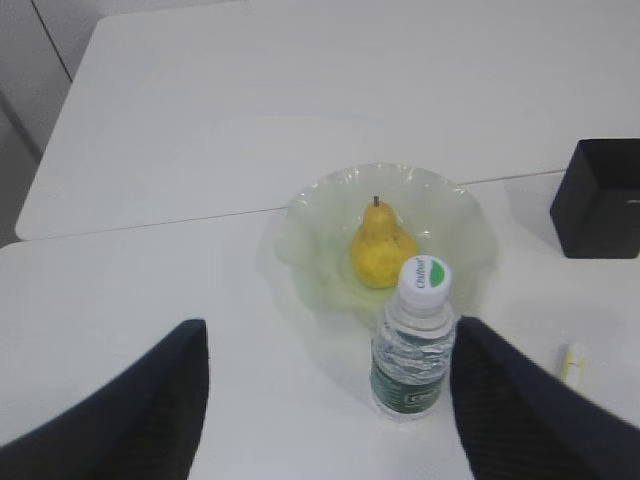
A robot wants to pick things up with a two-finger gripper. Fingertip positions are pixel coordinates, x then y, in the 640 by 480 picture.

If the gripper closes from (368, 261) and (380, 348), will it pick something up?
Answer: No

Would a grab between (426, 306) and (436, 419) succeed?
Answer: No

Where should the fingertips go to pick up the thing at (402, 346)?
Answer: [[375, 302], [462, 318]]

